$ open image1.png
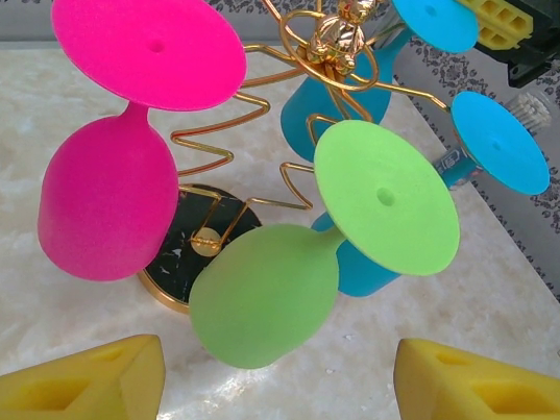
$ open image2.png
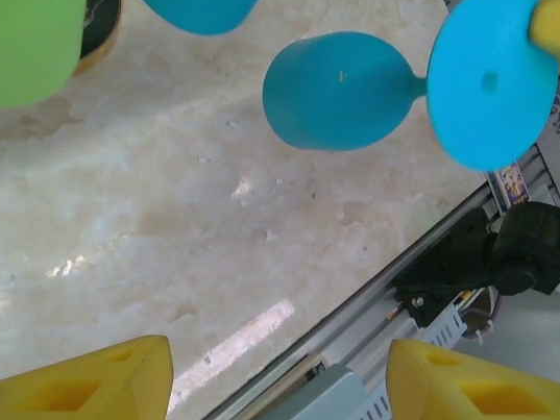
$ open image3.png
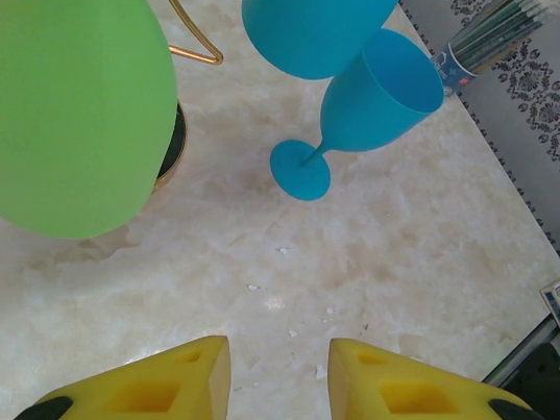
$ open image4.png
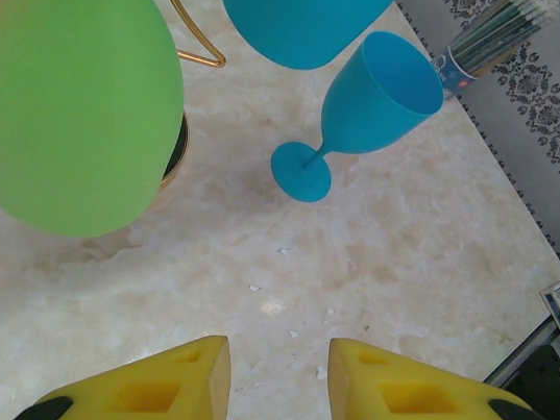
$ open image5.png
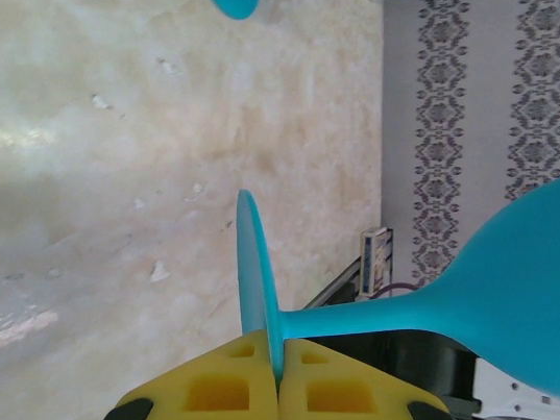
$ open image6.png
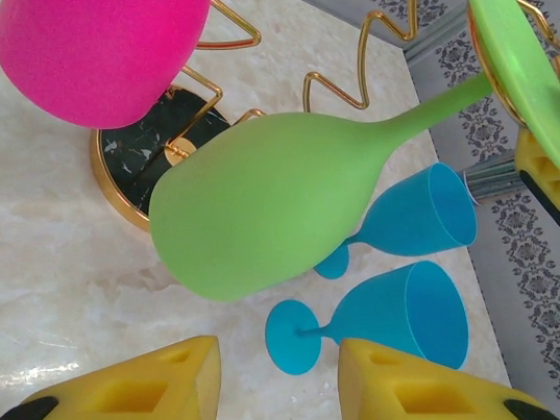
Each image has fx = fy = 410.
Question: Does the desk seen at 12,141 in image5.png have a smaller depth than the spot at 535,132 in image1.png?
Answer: Yes.

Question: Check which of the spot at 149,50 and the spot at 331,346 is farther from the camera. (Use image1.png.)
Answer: spot at 331,346

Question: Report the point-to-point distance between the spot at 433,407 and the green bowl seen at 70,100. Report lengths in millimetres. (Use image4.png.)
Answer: 123

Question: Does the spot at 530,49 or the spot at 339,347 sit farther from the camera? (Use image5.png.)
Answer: spot at 530,49

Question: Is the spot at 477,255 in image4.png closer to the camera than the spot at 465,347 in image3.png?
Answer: No.

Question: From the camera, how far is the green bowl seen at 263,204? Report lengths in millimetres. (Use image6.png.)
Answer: 163

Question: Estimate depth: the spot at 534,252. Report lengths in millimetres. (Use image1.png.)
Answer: 790

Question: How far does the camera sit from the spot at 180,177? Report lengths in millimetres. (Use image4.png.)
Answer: 385

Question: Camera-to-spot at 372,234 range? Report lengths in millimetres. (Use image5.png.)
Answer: 558

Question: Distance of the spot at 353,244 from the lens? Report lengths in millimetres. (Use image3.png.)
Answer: 443

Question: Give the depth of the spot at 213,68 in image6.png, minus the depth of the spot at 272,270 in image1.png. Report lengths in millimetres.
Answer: 256

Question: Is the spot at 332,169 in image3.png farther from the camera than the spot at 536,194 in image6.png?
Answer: Yes.

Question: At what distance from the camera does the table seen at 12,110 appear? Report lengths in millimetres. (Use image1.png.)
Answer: 454

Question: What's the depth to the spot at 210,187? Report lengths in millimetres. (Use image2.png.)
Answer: 381

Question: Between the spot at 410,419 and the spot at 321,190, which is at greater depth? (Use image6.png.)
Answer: spot at 321,190

